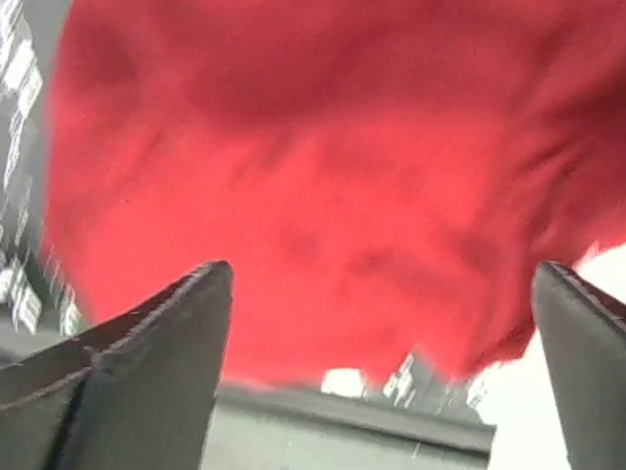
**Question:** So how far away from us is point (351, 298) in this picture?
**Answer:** 34.6 centimeters.

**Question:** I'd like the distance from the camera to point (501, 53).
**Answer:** 23.1 centimeters.

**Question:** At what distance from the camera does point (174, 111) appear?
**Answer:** 30.6 centimeters.

